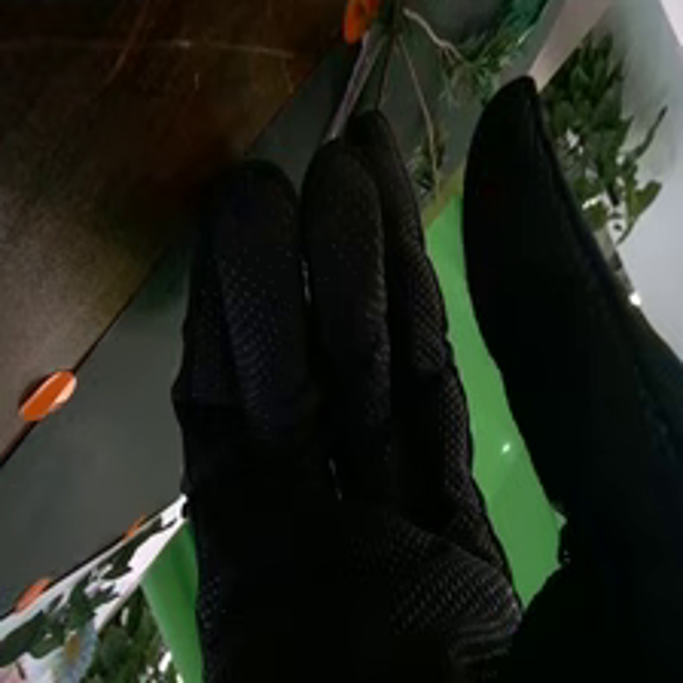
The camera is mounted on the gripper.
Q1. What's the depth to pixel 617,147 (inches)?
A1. 84.3 in

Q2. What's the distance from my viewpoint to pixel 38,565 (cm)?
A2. 17.4 cm

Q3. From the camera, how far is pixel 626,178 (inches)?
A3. 84.1 in

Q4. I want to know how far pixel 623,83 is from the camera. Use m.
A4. 2.132 m

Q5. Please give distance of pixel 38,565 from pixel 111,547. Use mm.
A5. 71 mm

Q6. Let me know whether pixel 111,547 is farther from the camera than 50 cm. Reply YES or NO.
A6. NO

